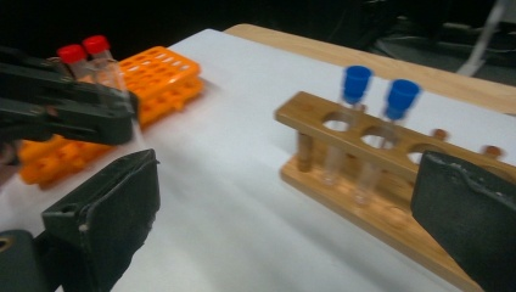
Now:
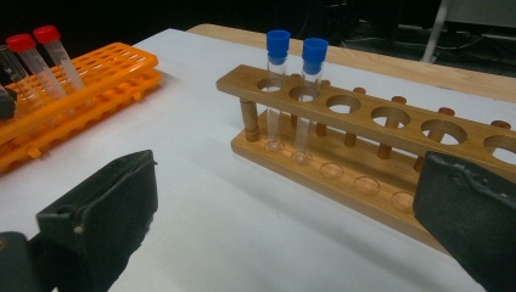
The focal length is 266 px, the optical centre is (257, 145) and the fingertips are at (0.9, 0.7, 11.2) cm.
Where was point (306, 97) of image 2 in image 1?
[380, 141]
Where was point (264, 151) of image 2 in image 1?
[317, 184]
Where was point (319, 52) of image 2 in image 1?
[408, 98]
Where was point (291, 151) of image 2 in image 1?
[348, 187]
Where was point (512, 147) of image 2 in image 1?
out of view
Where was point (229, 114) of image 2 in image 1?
[277, 136]
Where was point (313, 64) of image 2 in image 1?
[398, 110]
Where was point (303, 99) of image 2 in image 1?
[379, 144]
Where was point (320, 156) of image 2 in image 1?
[382, 197]
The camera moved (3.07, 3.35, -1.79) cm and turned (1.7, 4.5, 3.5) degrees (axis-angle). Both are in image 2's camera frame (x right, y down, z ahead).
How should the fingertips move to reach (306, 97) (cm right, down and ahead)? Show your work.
In image 1: (380, 141)
Lens distortion: small
Corrected for the turn = (380, 141) rotated by (-1.7, -4.5, -3.5) degrees = (355, 142)
Disparity in x = 355 - 306 = 49 px
Pixels from centre = 355 - 257 = 98 px
Depth = (focal length × move right - pixels from centre × move ahead) / disparity = (266 × 3.07 - 98 × (-1.79)) / 49 = (816.62 - (-175.42)) / 49 = 992.04 / 49 = 20.2 cm
Right of the camera = (x - centre x) × depth / focal length = (306 - 257) × 20.2 / 266 = 3.7 cm
Down from the camera = (y - centre y) × depth / focal length = (97 - 145) × 20.2 / 266 = -3.6 cm
From the fingertips = (right, down, depth) - fingertips = (3.7, -3.6, 20.2) - (0.9, 0.7, 11.2) = (2.8, -4.3, 9.0) cm
Is that point where the fingertips would close? no
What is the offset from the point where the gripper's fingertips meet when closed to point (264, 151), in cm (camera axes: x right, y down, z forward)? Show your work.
In image 1: (317, 184)
Lens distortion: small
Corrected for the turn = (317, 184) rotated by (-1.7, -4.5, -3.5) degrees = (298, 188)
Disparity in y = 188 - 151 = 37 px
Pixels from centre = 188 - 145 = 43 px
Depth = (focal length × move down - pixels from centre × move ahead) / disparity = (266 × 3.35 - 43 × (-1.79)) / 37 = (891.1 - (-76.97)) / 37 = 968.07 / 37 = 26.2 cm
Right of the camera = (x - centre x) × depth / focal length = (264 - 257) × 26.2 / 266 = 0.7 cm
Down from the camera = (y - centre y) × depth / focal length = (151 - 145) × 26.2 / 266 = 0.6 cm
From the fingertips = (right, down, depth) - fingertips = (0.7, 0.6, 26.2) - (0.9, 0.7, 11.2) = (-0.2, -0.1, 15.0) cm
Is that point where the fingertips would close? no
